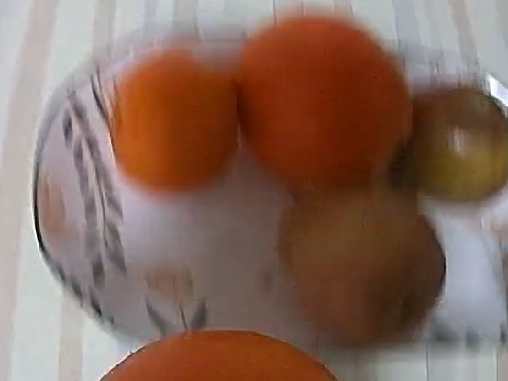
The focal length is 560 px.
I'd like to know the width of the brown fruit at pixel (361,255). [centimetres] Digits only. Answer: 6.0
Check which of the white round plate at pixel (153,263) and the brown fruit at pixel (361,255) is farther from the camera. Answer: white round plate
